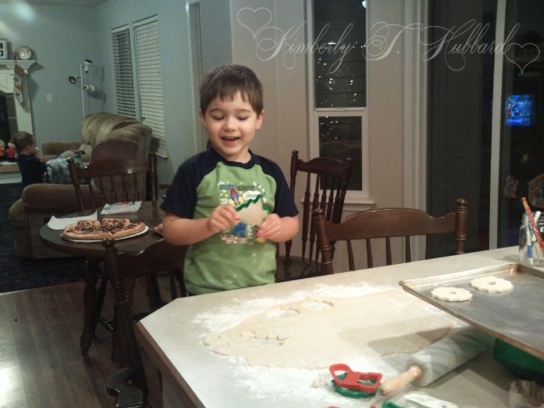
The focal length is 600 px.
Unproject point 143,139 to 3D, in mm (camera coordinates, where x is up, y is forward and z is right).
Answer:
(642, 5898, -1270)

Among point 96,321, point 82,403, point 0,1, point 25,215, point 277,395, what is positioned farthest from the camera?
point 0,1

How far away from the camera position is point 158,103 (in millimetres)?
6590

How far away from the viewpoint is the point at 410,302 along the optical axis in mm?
1232

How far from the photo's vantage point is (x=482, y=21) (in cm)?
306

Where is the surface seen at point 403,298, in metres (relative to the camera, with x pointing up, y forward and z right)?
(-0.20, 1.26, 0.28)

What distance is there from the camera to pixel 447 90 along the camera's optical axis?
331 cm

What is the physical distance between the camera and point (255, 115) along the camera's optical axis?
137cm

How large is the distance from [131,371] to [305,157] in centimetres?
258

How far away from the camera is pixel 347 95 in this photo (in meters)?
3.52

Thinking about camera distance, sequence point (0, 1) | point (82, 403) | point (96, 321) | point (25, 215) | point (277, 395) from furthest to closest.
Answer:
point (0, 1) → point (25, 215) → point (96, 321) → point (82, 403) → point (277, 395)

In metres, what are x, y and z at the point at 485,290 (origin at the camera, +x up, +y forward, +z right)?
(-0.15, 1.01, 0.36)

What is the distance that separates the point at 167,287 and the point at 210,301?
274 centimetres

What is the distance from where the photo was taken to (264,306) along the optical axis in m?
1.24

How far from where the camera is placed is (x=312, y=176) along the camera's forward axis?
145 inches

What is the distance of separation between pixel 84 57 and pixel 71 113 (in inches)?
34.8

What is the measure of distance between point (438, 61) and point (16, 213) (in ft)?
10.9

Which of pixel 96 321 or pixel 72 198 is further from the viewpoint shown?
pixel 72 198

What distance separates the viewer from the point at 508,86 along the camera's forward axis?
9.71 feet

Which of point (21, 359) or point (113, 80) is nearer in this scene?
point (21, 359)

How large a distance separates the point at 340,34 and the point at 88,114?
593 centimetres

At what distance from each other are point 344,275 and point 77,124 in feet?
28.0

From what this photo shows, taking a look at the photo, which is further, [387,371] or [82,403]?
[82,403]
